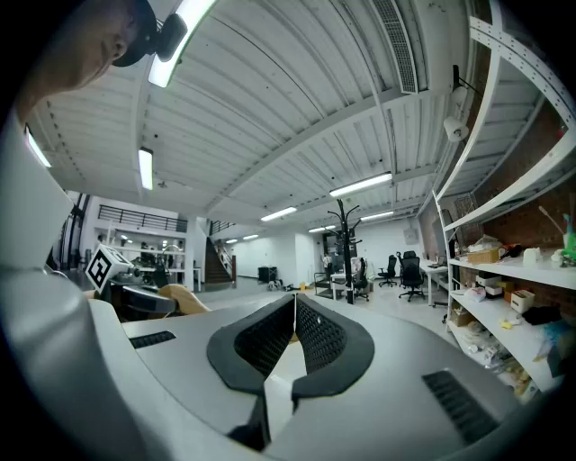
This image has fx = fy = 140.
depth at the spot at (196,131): 55.1in
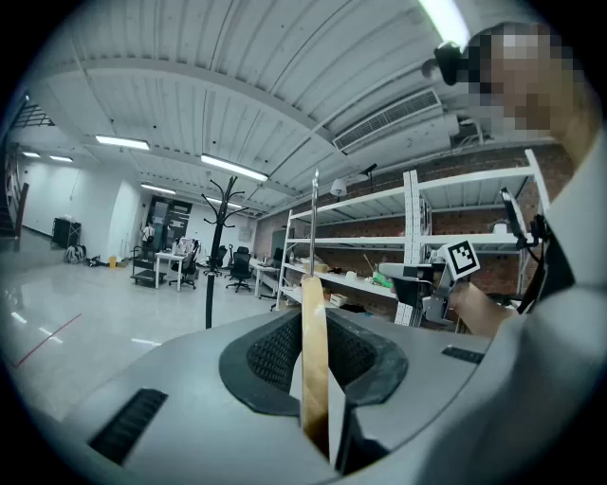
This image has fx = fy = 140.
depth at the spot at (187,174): 123.9in
